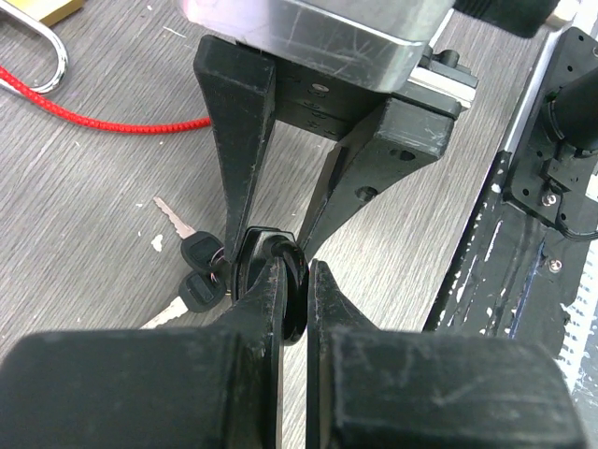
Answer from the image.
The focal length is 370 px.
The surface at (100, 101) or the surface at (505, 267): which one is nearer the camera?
Should be the surface at (100, 101).
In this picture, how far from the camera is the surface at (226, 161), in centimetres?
Roughly 14.1 cm.
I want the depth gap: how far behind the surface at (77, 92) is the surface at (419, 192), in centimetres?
4.8 cm behind.
